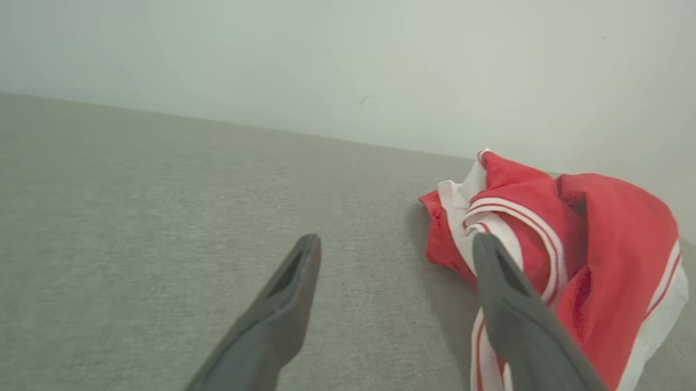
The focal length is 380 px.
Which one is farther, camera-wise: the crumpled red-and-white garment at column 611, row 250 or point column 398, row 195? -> The more distant is point column 398, row 195.
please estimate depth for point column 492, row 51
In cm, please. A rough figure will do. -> I'd estimate 60 cm.
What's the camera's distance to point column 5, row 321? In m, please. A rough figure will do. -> About 0.18 m from the camera.
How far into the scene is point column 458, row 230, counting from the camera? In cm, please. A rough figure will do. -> About 24 cm.
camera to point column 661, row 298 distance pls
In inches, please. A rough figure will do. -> 8 in from the camera.
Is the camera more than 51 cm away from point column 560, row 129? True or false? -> True.
